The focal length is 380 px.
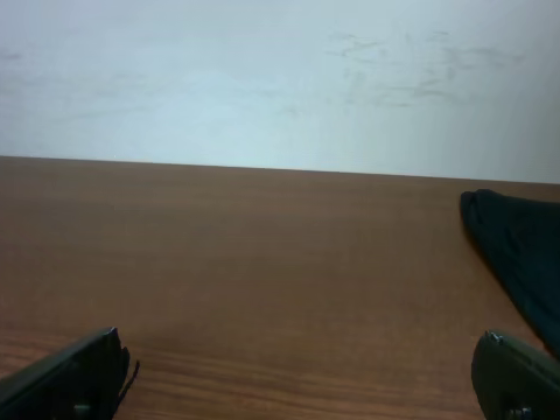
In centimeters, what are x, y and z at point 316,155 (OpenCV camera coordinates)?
(6.1, -8.8, 61.5)

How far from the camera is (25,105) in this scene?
0.66 metres

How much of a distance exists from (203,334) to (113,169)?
0.43 metres

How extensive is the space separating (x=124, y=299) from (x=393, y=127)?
0.44 m

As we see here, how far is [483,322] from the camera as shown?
327mm

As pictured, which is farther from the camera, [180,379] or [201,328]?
[201,328]

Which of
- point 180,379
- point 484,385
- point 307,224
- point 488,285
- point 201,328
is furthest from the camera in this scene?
point 307,224

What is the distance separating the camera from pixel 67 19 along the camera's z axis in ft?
1.90

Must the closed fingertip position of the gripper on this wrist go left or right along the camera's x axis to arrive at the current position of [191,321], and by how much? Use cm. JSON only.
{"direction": "left", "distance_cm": 8.3}

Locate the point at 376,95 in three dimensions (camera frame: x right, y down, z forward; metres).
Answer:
(0.143, -0.170, 0.553)

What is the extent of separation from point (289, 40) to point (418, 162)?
269 mm

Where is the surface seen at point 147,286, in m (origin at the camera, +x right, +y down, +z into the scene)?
(-0.132, 0.077, 0.386)

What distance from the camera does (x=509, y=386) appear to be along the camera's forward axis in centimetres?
7.8

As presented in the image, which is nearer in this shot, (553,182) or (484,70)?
(484,70)

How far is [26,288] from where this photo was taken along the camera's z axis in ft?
1.27

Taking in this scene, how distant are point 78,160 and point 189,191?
0.871 feet

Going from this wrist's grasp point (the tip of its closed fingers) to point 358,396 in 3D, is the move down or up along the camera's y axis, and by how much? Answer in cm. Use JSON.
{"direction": "down", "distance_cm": 10.1}

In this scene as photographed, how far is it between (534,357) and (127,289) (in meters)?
0.37

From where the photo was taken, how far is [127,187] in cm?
59.4

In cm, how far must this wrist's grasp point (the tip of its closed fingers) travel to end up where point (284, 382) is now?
21.2

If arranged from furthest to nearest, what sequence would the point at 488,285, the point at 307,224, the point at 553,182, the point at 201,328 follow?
the point at 553,182
the point at 307,224
the point at 488,285
the point at 201,328

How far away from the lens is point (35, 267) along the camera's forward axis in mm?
419

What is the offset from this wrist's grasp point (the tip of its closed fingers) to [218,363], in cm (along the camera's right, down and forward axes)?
(-5.3, 8.7, 20.7)

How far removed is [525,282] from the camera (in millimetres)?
354

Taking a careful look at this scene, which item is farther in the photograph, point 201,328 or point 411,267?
point 411,267

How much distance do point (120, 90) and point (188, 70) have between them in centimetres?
12.2

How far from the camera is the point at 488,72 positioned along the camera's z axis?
509mm
